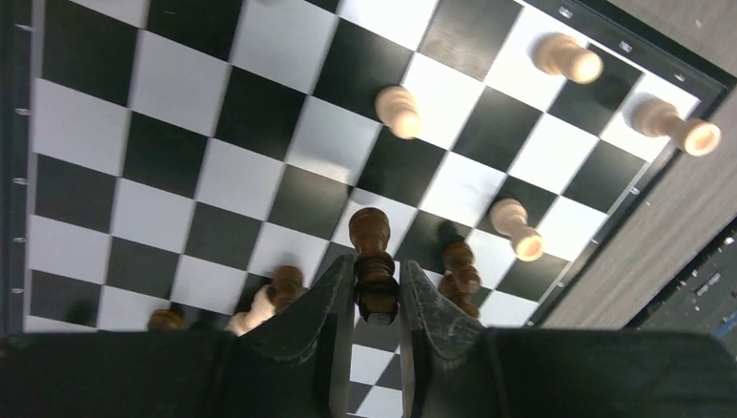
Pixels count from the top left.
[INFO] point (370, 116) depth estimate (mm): 173
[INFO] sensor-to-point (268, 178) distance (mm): 183
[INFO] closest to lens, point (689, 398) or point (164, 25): point (689, 398)
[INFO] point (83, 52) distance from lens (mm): 153
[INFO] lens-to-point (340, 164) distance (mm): 182
